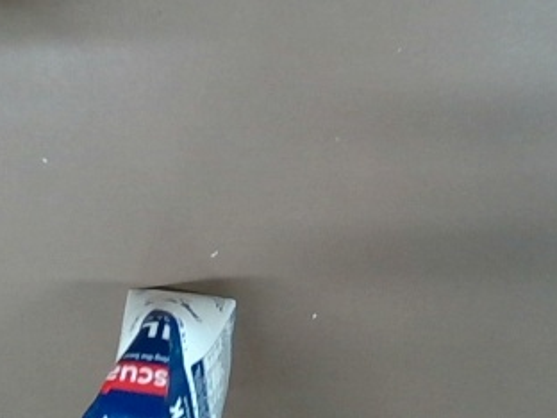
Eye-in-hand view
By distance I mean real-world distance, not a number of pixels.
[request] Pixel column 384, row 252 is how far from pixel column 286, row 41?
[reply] 15.9 centimetres
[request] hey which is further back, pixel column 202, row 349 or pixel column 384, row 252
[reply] Pixel column 384, row 252
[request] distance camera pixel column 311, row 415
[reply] 50.9 centimetres
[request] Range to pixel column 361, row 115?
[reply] 46.5 centimetres
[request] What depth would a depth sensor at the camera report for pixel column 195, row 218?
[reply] 47.5 centimetres
